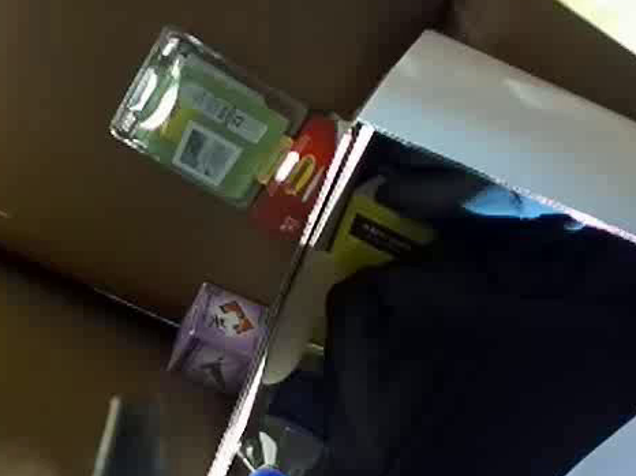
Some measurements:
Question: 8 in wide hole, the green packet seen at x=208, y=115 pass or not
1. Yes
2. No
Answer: 1

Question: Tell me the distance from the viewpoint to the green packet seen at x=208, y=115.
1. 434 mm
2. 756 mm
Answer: 2

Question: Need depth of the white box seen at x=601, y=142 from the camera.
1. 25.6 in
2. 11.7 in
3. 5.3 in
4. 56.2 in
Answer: 1

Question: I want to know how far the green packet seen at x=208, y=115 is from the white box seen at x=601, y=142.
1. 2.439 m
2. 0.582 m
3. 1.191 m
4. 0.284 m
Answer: 4

